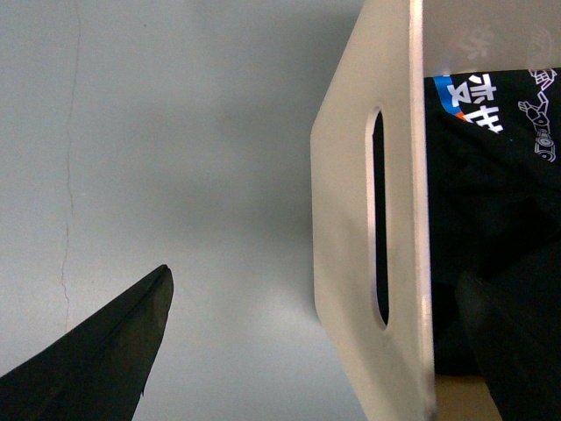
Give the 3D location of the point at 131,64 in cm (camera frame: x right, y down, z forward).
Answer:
(-13.1, -13.3, 30.5)

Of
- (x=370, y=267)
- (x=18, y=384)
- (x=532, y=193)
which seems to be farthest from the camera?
(x=532, y=193)

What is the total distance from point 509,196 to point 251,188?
8.09 inches

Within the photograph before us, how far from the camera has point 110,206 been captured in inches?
11.68

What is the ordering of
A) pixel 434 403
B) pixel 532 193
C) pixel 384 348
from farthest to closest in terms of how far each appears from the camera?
pixel 532 193 > pixel 384 348 > pixel 434 403

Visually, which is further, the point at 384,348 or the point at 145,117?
the point at 145,117

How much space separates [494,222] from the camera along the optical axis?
26.8 cm

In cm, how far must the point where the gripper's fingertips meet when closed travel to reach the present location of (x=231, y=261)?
20.9

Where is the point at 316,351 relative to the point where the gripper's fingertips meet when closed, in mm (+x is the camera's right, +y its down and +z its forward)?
(23, 97, 204)

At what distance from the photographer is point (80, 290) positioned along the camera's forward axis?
29.0cm

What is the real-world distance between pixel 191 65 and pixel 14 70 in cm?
14.9

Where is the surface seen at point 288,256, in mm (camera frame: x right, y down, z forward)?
(7, 36, 308)

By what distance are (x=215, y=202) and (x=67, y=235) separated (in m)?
0.13

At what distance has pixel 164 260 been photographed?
0.30 m

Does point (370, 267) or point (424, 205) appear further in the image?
point (370, 267)

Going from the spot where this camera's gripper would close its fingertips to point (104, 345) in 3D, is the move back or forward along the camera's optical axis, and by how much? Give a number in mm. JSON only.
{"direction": "back", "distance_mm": 33}

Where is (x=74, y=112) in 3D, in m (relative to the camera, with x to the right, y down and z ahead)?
(-0.177, -0.089, 0.299)

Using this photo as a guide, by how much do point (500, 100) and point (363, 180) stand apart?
211mm

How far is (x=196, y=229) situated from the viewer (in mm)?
302

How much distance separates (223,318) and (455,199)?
216mm

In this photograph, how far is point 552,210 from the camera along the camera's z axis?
247 millimetres

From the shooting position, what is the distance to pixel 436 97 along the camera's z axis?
0.28 meters

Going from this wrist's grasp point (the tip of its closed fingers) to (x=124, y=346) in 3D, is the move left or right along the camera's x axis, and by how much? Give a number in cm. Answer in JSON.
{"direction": "left", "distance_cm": 4.3}

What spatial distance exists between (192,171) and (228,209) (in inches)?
1.78

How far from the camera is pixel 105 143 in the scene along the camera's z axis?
29.9cm

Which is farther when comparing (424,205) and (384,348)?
(384,348)

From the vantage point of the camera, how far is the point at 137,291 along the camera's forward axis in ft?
0.28
